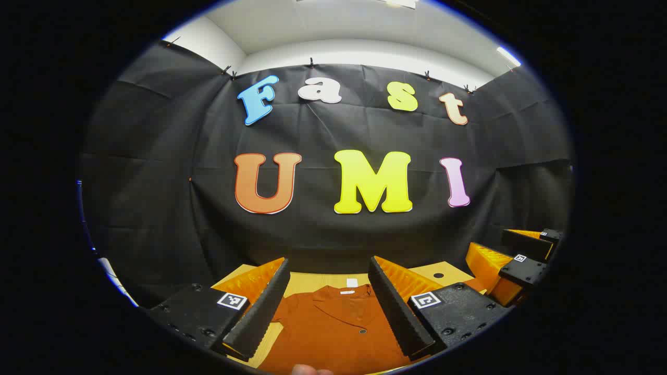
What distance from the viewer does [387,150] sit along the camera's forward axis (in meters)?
0.724

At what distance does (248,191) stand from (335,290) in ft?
1.998

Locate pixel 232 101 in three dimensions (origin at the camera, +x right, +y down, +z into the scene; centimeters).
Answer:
(-58.8, -60.0, 71.6)

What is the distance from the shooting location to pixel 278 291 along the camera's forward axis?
3.92 inches

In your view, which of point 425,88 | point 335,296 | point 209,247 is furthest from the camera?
point 425,88

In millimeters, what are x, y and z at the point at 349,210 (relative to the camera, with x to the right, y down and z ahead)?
(73, 94, 694)

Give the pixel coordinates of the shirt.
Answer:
[333, 333]

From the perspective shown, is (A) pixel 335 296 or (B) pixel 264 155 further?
(B) pixel 264 155

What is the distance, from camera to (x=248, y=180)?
2.240ft

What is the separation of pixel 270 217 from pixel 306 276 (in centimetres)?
36.6

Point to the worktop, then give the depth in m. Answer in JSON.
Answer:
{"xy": [312, 284], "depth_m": 0.630}

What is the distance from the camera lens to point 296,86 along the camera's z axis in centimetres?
73.7

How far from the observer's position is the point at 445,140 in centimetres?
73.6

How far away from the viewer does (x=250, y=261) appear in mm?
730

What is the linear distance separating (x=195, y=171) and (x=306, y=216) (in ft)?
2.161

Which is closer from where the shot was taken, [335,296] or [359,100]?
[335,296]

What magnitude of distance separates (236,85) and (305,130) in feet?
2.183

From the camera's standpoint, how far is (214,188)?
66.7 cm

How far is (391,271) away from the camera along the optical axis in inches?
4.44
